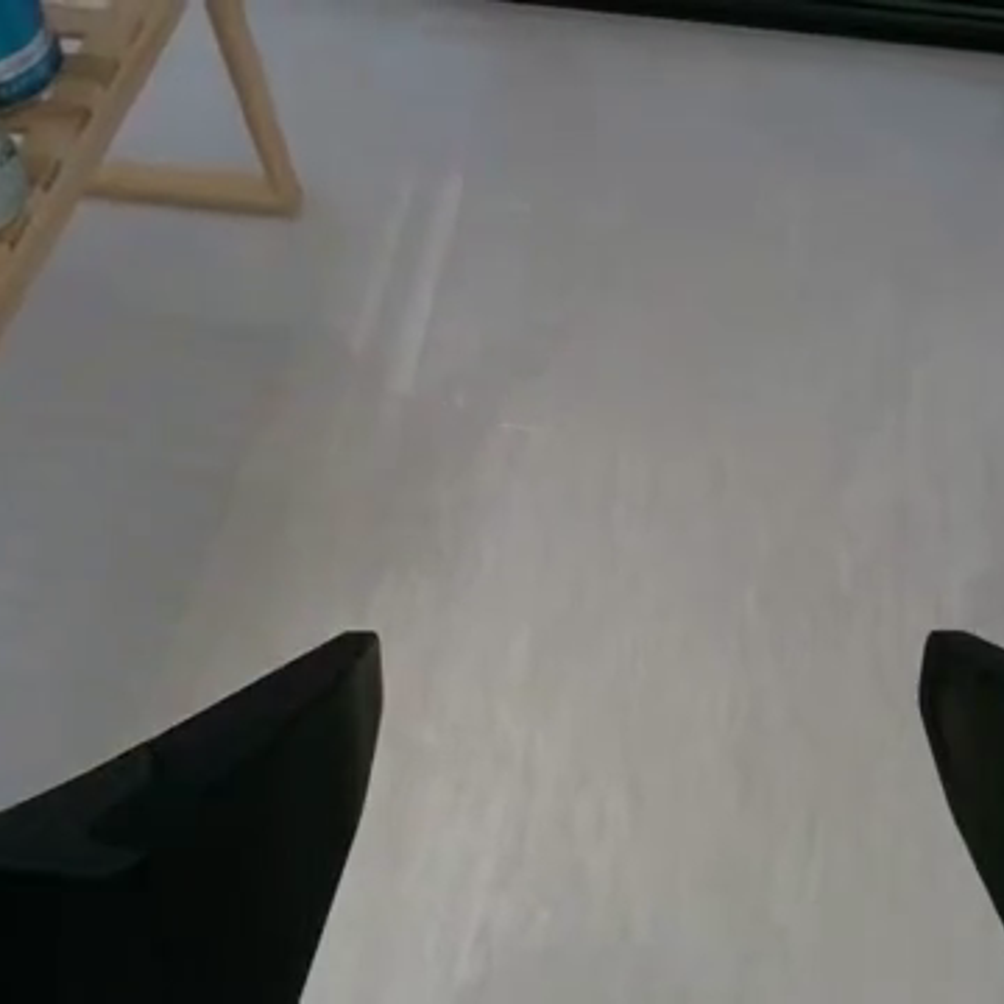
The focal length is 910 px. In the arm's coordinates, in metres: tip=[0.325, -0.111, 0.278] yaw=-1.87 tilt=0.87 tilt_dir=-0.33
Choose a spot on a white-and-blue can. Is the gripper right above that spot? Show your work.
White-and-blue can: pixel (9, 54)
Going straight down, the gripper lands at: (562, 920)
Offset right in the picture: about -0.200 m
Offset up in the picture: about 0.255 m
Picture right, in the arm's axes = (cos(yaw), sin(yaw)) = (cos(-1.87), sin(-1.87)) = (-0.295, -0.956)
Picture up, in the arm's axes = (-sin(yaw), cos(yaw)) = (0.956, -0.295)
Move = offset right * picture right + offset up * picture up = -0.200 * (-0.295, -0.956) + 0.255 * (0.956, -0.295) = (0.303, 0.116) m
New position = tip + move = (0.325, -0.111) + (0.303, 0.116) = (0.628, 0.005) m
Length of the move = sqrt(0.303^2 + 0.116^2) = 0.324 m
Lined up (within 0.02 m)? 0.324 >= 0.02, so no
